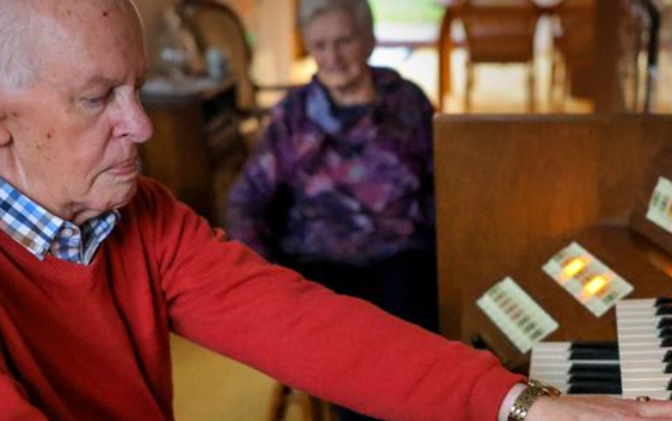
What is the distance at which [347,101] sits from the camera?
8.39 ft

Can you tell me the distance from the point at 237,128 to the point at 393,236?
2252 mm

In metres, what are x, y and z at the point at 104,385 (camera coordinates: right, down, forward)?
(-0.29, 0.22, 1.26)

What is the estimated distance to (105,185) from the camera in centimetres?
121

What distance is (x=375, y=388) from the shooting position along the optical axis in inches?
52.9

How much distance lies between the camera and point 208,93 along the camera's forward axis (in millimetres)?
4214

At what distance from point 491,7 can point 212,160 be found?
107 inches

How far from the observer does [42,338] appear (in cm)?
119

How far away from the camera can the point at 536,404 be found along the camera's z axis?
1207 millimetres

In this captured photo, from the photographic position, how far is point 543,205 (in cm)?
191

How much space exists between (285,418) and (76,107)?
204 cm

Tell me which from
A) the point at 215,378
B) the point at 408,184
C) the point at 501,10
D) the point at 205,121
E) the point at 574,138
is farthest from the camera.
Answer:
the point at 501,10

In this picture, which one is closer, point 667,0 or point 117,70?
point 117,70

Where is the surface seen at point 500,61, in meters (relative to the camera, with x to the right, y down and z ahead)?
(1.09, -0.99, 6.30)

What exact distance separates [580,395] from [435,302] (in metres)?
1.12

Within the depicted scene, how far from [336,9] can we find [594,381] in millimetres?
1410

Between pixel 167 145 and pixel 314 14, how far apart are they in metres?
1.73

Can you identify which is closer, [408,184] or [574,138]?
[574,138]

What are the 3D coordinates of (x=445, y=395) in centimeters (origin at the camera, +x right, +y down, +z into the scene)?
(15, 25, 128)

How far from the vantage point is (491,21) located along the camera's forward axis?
6223mm

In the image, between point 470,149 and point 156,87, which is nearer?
point 470,149

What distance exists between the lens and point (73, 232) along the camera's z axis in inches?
48.1

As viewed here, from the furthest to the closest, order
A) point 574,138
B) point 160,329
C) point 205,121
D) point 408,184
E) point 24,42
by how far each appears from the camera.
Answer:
point 205,121 > point 408,184 > point 574,138 > point 160,329 > point 24,42
